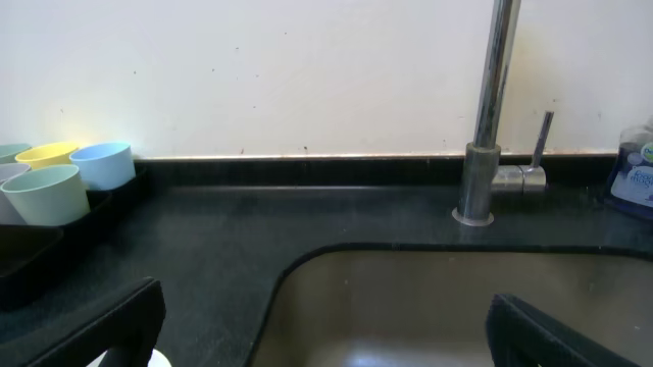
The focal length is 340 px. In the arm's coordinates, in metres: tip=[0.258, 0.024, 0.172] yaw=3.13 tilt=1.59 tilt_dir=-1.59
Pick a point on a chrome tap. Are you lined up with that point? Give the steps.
Chrome tap: at (490, 113)
Where the gripper would land, going straight down: below the picture
Offset right in the picture ≈ 0.169 m
Offset up in the picture ≈ 0.284 m
Picture right, in the arm's axes = (cos(yaw), sin(yaw)) = (cos(3.13), sin(3.13)) = (-1.000, 0.012)
Picture up, in the arm's axes = (-sin(yaw), cos(yaw)) = (-0.012, -1.000)
Move = offset right · picture right + offset up · picture up = 0.169 · (-1.000, 0.012) + 0.284 · (-0.012, -1.000) = (-0.172, -0.282) m
Target = tip + move = (0.258, 0.024) + (-0.172, -0.282) = (0.086, -0.258) m
Distance to move = √((-0.172)² + (-0.282)²) = 0.330 m
Lined up (within 0.02 m)? 0.330 ≥ 0.02, so no
